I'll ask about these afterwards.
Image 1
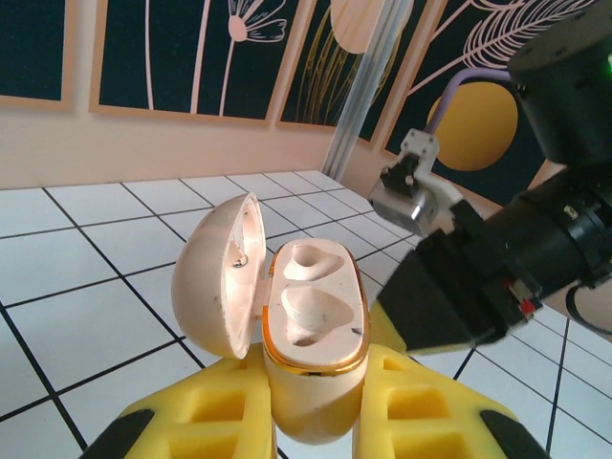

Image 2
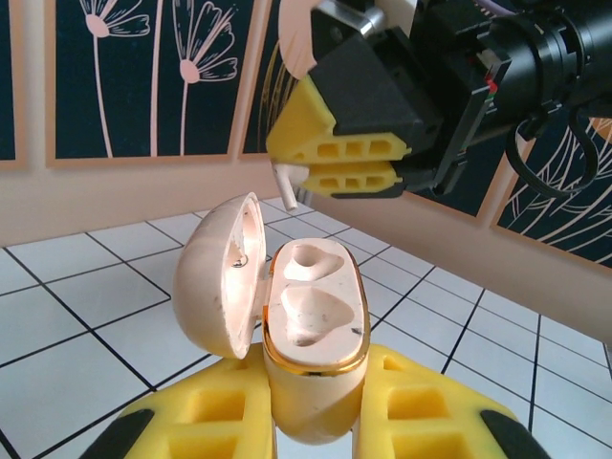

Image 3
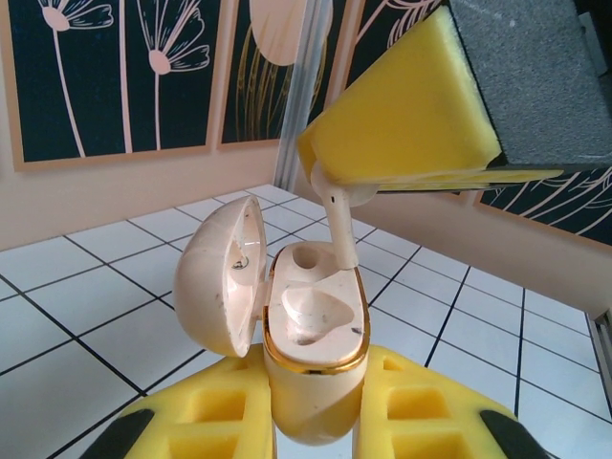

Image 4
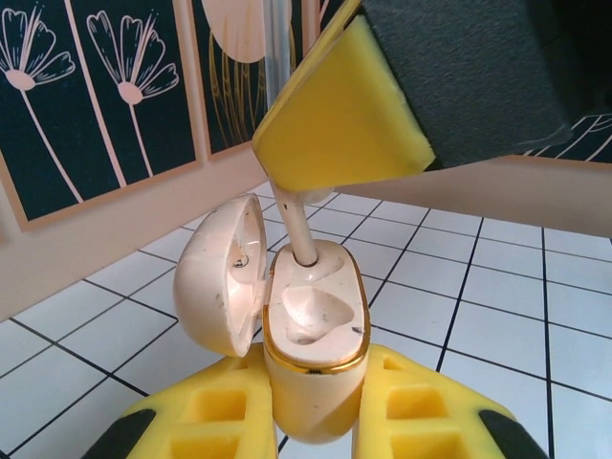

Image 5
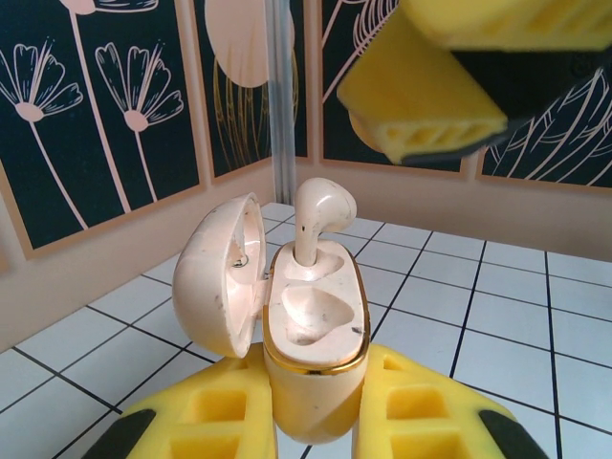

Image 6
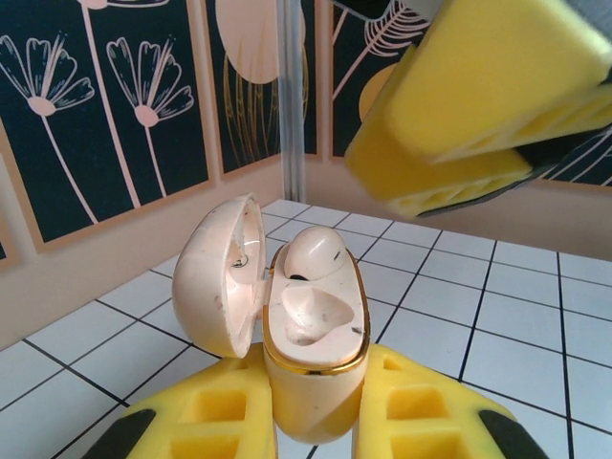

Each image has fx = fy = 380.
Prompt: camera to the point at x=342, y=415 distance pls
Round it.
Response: 0.07 m.

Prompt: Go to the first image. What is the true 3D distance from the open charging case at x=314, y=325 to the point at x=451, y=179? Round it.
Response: 0.80 m.

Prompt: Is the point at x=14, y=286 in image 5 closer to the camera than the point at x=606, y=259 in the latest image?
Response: Yes.

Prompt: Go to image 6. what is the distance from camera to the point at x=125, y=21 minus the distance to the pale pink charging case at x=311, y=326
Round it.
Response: 0.44 m.

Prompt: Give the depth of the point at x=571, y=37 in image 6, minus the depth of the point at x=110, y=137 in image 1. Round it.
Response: -0.44 m.

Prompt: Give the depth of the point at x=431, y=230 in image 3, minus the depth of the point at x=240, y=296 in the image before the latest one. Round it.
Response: 0.74 m.

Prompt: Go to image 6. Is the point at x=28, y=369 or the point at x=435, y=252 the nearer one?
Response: The point at x=28, y=369.

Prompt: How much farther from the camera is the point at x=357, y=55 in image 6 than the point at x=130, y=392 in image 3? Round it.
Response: 0.46 m.

